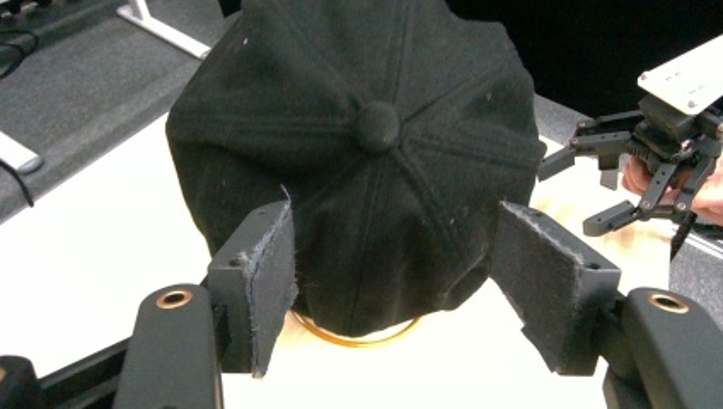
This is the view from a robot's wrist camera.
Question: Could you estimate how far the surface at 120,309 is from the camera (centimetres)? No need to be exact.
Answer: 32

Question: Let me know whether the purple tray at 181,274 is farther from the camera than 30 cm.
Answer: not in frame

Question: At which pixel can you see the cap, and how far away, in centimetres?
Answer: 358,128, 14 cm

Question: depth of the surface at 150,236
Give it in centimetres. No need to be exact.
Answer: 36

